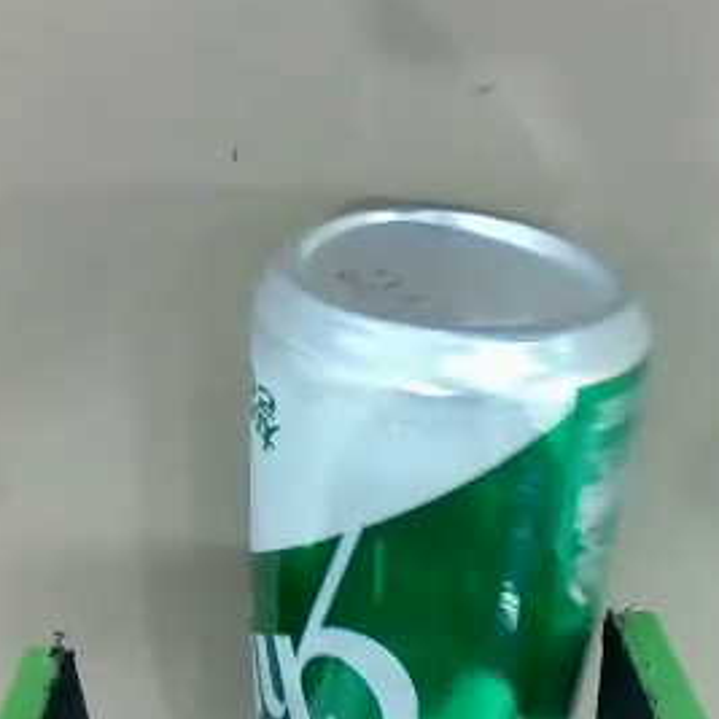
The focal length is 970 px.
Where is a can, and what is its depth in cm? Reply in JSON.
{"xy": [448, 354], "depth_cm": 10.7}
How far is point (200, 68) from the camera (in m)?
0.144
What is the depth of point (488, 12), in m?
0.139
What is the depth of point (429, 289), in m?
0.119
